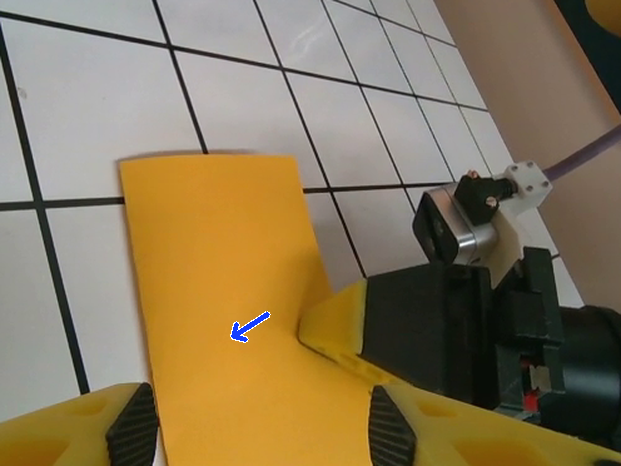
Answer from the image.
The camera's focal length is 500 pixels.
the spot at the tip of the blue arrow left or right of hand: Left
